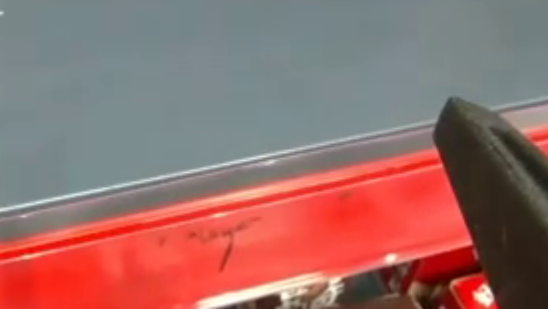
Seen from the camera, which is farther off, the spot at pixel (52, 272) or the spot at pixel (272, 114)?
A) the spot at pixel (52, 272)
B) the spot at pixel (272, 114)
B) the spot at pixel (272, 114)

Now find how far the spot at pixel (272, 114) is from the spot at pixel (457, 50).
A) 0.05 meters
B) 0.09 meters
B) 0.09 meters

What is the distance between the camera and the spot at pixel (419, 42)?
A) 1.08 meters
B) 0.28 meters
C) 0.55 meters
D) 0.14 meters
B) 0.28 meters

